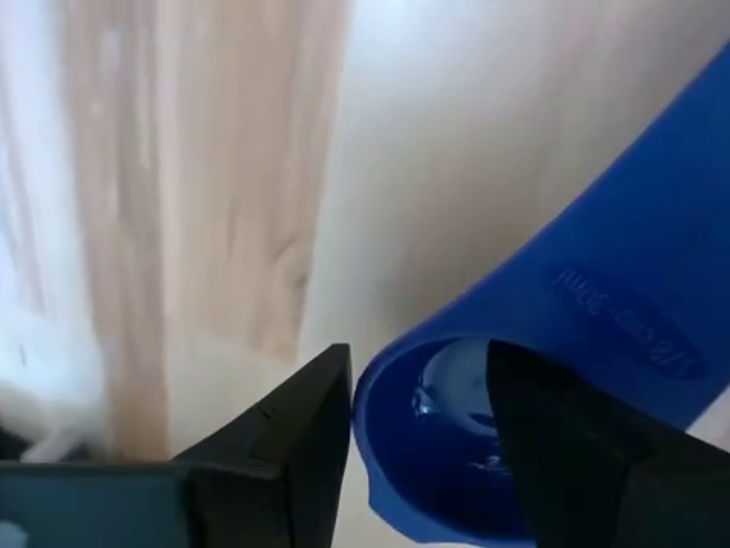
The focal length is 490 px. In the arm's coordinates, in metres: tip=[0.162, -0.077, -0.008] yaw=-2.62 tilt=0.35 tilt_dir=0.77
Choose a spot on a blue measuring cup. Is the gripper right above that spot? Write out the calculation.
Blue measuring cup: pixel (613, 259)
Spot straight below the gripper: (418, 365)
Offset right in the picture ~ 0.034 m
Offset up in the picture ~ 0.033 m
Picture right, in the arm's axes = (cos(yaw), sin(yaw)) = (cos(-2.62), sin(-2.62)) = (-0.867, -0.498)
Picture up, in the arm's axes = (-sin(yaw), cos(yaw)) = (0.498, -0.867)
Move = offset right * picture right + offset up * picture up = 0.034 * (-0.867, -0.498) + 0.033 * (0.498, -0.867) = (-0.013, -0.046) m
Target = tip + move = (0.162, -0.077) + (-0.013, -0.046) = (0.149, -0.123) m
Length of the move = sqrt((-0.013)**2 + (-0.046)**2) = 0.048 m
Lined up (within 0.02 m)? 0.048 >= 0.02, so no
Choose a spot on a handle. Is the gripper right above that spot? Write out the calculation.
Handle: pixel (688, 215)
Spot straight below the gripper: (418, 365)
Offset right in the picture ~ 0.043 m
Offset up in the picture ~ 0.040 m
Picture right, in the arm's axes = (cos(yaw), sin(yaw)) = (cos(-2.62), sin(-2.62)) = (-0.867, -0.498)
Picture up, in the arm's axes = (-sin(yaw), cos(yaw)) = (0.498, -0.867)
Move = offset right * picture right + offset up * picture up = 0.043 * (-0.867, -0.498) + 0.040 * (0.498, -0.867) = (-0.017, -0.056) m
Target = tip + move = (0.162, -0.077) + (-0.017, -0.056) = (0.145, -0.133) m
Length of the move = sqrt((-0.017)**2 + (-0.056)**2) = 0.059 m
Lined up (within 0.02 m)? 0.059 >= 0.02, so no
